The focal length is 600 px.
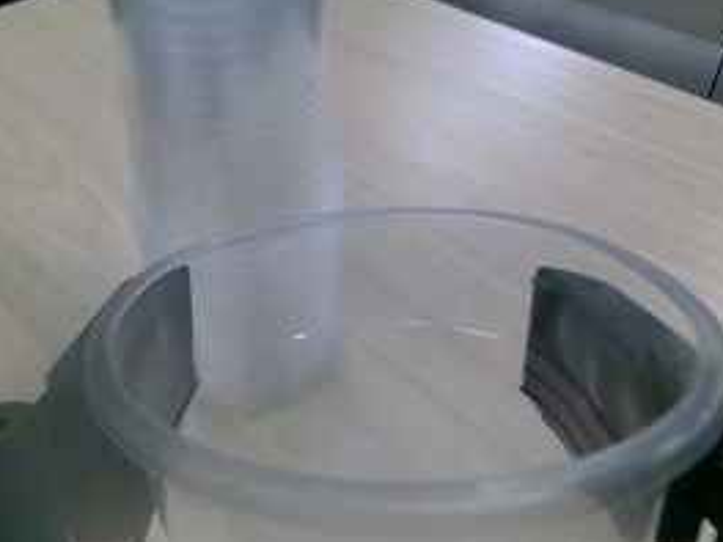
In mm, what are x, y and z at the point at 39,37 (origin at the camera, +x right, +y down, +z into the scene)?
(-247, -180, 437)

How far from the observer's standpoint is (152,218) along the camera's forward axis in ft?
0.58

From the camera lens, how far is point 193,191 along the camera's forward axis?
159 millimetres

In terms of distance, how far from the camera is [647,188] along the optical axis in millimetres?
352

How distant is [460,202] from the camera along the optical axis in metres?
0.33

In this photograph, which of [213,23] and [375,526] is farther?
[213,23]

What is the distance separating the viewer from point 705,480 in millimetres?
76

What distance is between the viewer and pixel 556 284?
0.417ft

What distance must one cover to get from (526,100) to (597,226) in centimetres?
12.4

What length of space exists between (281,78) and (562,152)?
10.46 inches

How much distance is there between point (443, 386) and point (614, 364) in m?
0.15

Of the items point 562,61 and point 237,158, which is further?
point 562,61

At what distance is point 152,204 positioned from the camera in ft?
0.57

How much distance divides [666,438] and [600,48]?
6.565 feet

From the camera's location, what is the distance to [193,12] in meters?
0.13

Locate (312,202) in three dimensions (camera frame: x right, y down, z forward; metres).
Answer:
(-0.015, -0.021, 0.179)

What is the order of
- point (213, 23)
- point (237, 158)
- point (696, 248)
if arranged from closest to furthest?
point (213, 23) → point (237, 158) → point (696, 248)
